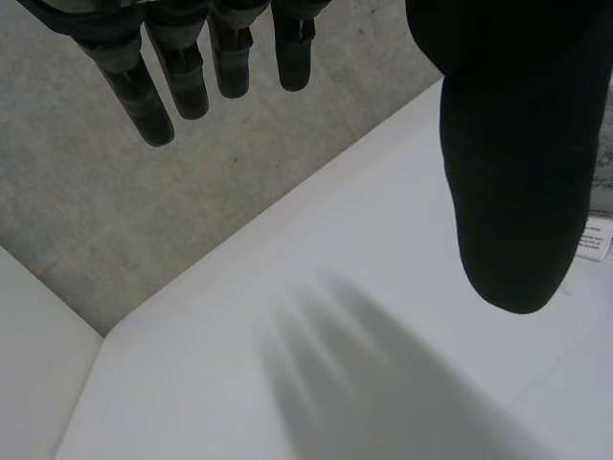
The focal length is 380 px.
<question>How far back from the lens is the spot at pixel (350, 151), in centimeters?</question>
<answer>65.4</answer>
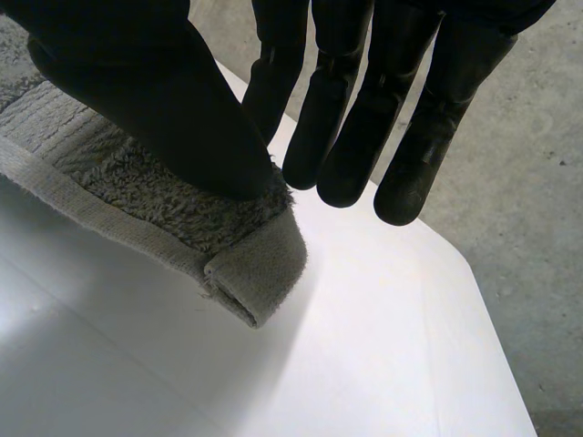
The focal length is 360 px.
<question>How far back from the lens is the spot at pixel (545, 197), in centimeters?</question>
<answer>58.3</answer>
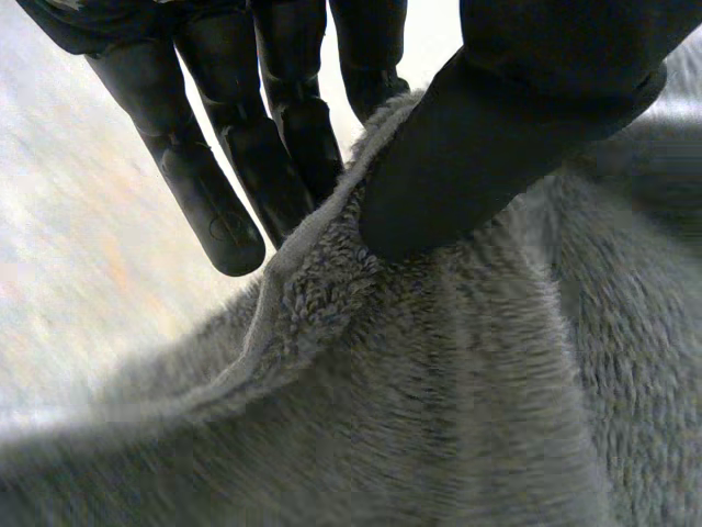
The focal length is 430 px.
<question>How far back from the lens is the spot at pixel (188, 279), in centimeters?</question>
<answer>65.4</answer>
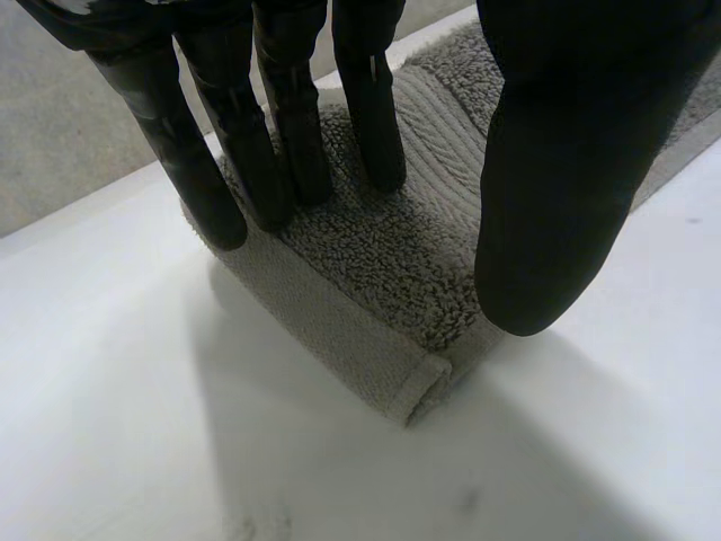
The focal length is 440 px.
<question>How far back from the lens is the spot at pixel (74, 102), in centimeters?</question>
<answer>52.0</answer>
